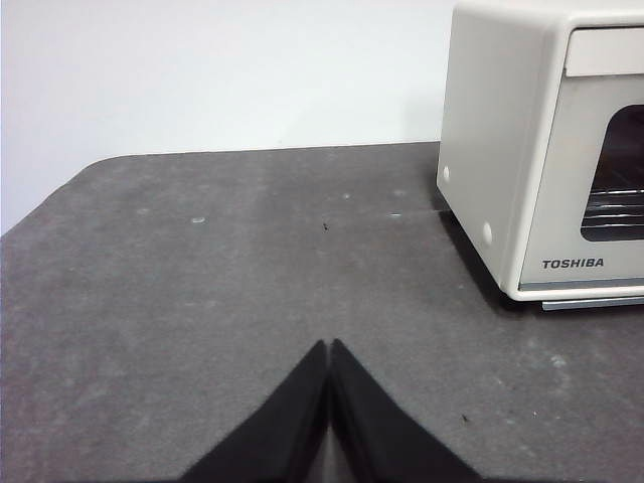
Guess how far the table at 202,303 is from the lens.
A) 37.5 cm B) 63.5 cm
A) 37.5 cm
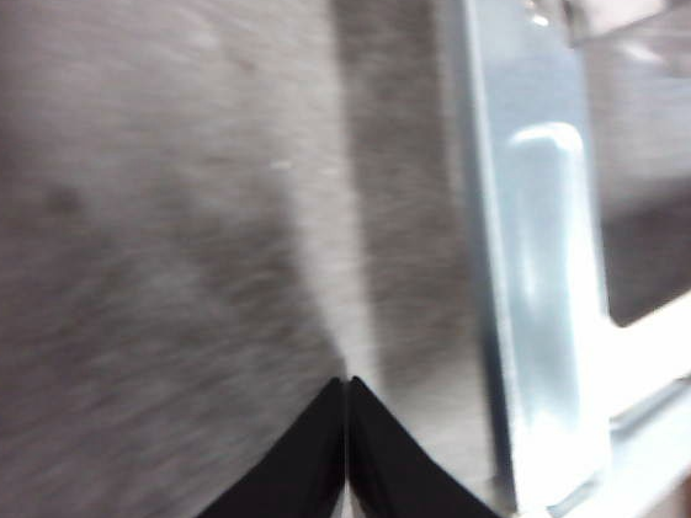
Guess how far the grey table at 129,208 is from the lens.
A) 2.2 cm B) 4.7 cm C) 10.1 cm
C) 10.1 cm
